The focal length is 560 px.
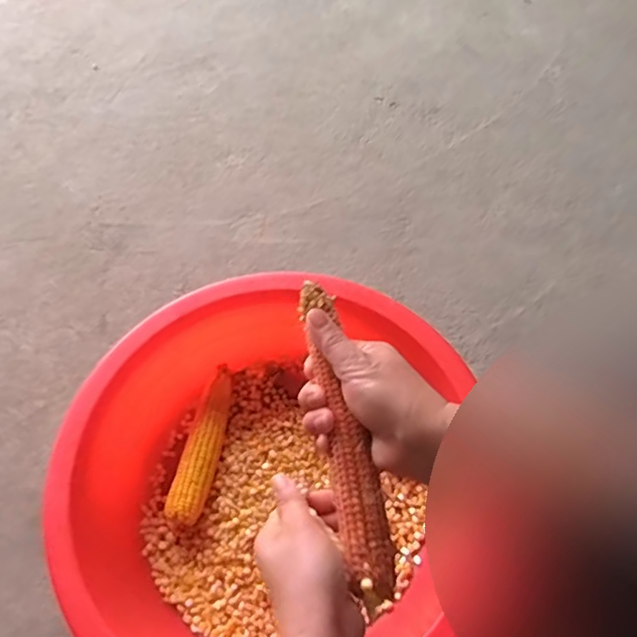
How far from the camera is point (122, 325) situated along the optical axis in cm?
92.1

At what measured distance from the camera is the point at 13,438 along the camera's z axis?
32.61 inches

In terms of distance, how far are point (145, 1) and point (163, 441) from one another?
110.5 centimetres

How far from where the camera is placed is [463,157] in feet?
3.50

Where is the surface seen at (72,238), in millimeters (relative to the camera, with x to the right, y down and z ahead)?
(-444, -145, 1012)

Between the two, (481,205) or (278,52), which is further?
(278,52)

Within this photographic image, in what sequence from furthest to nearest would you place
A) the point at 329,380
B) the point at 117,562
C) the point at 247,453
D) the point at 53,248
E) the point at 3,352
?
the point at 53,248 > the point at 3,352 > the point at 247,453 > the point at 117,562 > the point at 329,380

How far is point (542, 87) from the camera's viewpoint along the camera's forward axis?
1.15 metres

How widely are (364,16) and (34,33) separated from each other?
0.76 m

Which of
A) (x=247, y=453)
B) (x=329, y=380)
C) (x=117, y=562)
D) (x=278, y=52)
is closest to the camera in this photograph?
(x=329, y=380)

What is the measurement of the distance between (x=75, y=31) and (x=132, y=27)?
0.13 m

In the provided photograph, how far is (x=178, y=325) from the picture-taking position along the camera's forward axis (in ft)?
2.52

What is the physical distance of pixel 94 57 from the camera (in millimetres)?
1239

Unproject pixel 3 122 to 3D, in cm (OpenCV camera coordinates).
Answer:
(-64.8, -40.3, 115.7)

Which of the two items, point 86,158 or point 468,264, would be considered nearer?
point 468,264

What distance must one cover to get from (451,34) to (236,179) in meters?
0.60

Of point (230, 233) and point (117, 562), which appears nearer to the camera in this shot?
point (117, 562)

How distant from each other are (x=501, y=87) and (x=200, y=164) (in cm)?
64.1

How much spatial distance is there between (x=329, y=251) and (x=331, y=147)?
264 mm

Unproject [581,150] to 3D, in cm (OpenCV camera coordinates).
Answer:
(48.3, -30.9, 102.8)

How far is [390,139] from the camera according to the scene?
43.61 inches

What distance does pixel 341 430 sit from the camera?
382 millimetres

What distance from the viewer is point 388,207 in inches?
40.69
